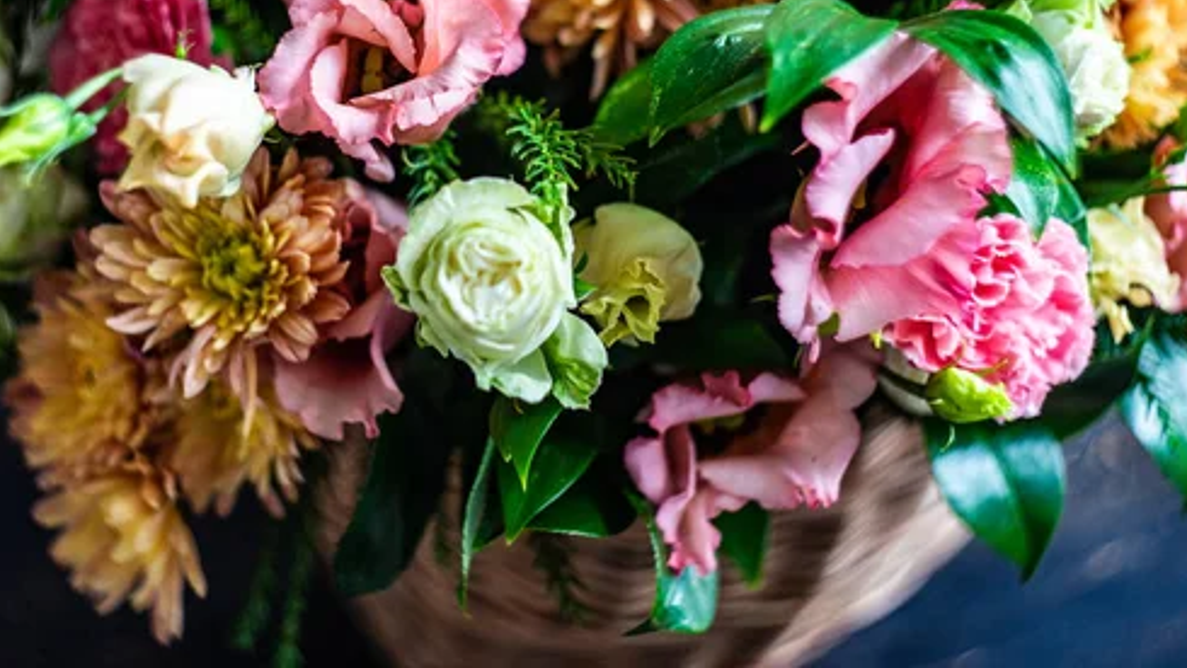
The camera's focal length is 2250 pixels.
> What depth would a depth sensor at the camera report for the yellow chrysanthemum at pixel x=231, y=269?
539mm.
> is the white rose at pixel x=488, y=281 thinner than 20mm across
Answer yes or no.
No.
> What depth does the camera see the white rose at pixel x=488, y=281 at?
487mm.
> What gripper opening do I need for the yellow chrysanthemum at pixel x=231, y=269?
59mm.
